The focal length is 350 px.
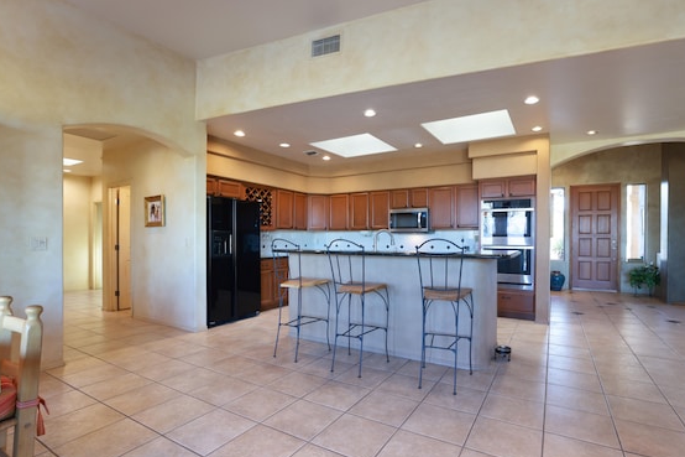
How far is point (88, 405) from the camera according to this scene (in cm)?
263

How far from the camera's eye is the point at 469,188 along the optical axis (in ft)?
19.3

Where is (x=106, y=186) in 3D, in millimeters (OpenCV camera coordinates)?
(-3920, -688, 6139)

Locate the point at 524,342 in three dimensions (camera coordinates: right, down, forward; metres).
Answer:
(2.16, 1.35, 3.97)

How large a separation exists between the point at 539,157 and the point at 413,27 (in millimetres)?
2906

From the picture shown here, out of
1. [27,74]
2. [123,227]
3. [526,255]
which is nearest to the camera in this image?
[27,74]

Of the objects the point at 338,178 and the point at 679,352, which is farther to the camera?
the point at 338,178

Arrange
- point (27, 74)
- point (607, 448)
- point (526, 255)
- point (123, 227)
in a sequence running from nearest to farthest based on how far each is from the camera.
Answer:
1. point (607, 448)
2. point (27, 74)
3. point (526, 255)
4. point (123, 227)

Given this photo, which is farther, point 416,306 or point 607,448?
point 416,306

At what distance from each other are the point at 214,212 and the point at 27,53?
235 cm

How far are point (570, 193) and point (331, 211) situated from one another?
555cm

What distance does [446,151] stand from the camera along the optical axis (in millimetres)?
6058

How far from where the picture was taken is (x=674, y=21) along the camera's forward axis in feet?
7.99

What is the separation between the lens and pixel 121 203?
6.27m

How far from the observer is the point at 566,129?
14.9ft

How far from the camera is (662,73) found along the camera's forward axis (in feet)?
9.68

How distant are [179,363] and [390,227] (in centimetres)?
420

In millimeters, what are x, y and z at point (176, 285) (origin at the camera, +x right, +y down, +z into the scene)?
(-2250, 785, 4881)

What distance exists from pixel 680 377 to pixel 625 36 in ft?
9.48

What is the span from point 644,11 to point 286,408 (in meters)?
3.89

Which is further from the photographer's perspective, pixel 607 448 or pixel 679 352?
pixel 679 352

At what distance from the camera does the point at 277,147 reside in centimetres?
591

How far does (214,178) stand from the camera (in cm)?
543
